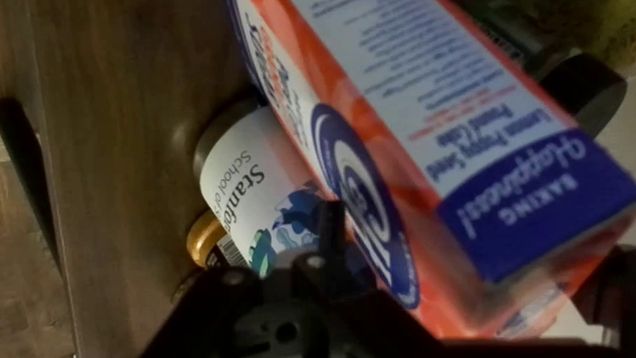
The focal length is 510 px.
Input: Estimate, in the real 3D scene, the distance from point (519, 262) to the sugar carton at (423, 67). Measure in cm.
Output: 5.3 cm
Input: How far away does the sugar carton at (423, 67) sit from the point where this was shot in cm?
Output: 12.4 cm
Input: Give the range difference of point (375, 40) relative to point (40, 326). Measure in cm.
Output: -196.5 cm
